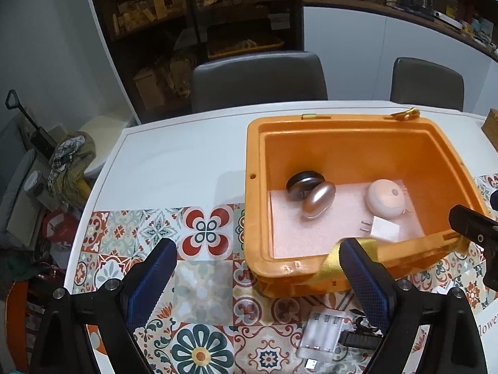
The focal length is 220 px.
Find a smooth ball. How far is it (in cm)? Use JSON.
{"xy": [386, 201], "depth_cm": 29.0}
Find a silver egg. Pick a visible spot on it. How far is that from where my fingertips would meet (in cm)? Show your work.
Where the fingertips would meet: pixel (257, 237), depth ≈ 13.1 cm
Silver egg: pixel (319, 199), depth ≈ 29.2 cm
Ahead = object depth - fingertip depth = 29.2 - 13.1 = 16.1 cm
Right of the fingertips ≈ 8.6 cm
Down from the fingertips ≈ -0.9 cm
Straight-line distance = √(ahead² + right² + down²) = √(16.1² + 8.6² + (-0.9)²) = 18.3 cm
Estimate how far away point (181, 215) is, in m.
0.365
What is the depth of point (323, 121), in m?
0.261
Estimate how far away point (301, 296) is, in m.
0.258
